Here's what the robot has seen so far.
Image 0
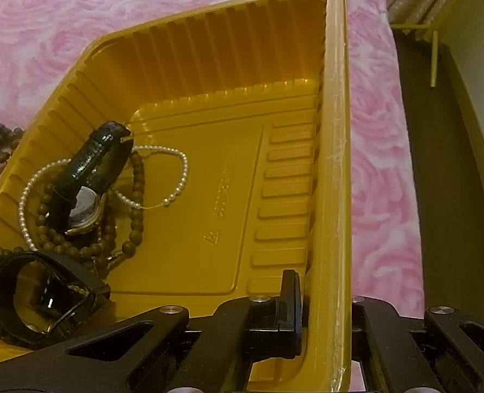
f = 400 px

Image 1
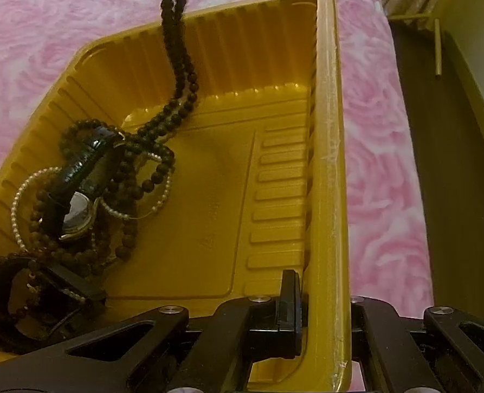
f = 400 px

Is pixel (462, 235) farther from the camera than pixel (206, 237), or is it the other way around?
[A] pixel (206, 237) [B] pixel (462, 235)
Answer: B
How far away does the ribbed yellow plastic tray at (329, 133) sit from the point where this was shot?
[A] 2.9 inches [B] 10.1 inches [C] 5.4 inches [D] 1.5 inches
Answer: C
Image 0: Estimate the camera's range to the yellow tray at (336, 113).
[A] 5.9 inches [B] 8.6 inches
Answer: A
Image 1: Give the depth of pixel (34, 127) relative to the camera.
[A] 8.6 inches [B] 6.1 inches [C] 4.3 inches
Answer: A
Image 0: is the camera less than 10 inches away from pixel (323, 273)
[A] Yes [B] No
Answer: A
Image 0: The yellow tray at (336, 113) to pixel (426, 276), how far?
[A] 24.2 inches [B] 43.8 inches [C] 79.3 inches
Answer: B
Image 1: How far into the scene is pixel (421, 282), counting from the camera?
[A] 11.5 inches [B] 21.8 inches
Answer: A
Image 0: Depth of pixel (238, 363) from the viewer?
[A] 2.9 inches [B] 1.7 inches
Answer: A
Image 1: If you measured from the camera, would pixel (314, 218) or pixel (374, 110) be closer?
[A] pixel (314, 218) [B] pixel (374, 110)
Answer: A
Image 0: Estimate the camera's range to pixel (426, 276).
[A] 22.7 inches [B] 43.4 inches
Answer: B
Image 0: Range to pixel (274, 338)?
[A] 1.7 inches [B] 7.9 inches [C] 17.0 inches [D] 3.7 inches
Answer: D
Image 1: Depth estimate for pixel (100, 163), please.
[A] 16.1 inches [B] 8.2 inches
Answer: B
